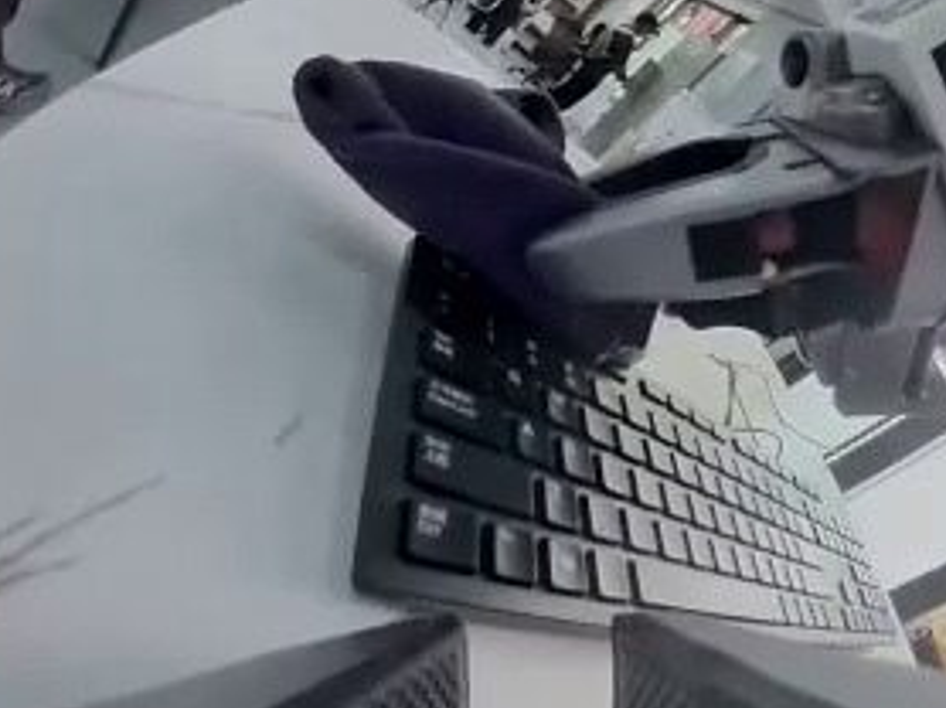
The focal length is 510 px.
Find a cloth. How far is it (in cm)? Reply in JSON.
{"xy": [433, 148], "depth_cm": 14.8}
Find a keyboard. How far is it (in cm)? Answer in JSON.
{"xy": [539, 488], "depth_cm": 13.8}
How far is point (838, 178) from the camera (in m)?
0.13
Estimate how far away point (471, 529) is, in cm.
11.3
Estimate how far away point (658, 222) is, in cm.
14.7
